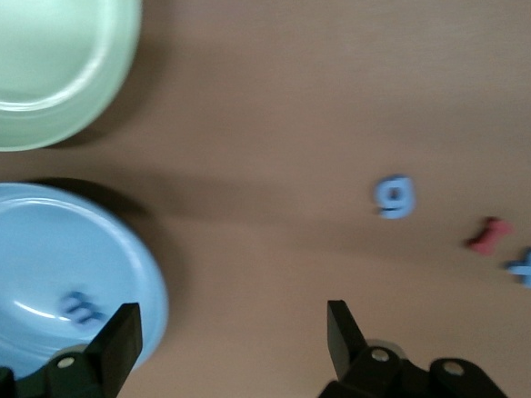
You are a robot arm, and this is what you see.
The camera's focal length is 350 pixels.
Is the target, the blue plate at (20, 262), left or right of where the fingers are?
Left.
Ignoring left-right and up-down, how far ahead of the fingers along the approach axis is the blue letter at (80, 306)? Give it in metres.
Approximately 0.121 m.
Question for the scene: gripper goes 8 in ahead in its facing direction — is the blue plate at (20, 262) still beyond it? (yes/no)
No.
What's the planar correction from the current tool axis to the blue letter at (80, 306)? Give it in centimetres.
13.6 cm left and 5.9 cm down.
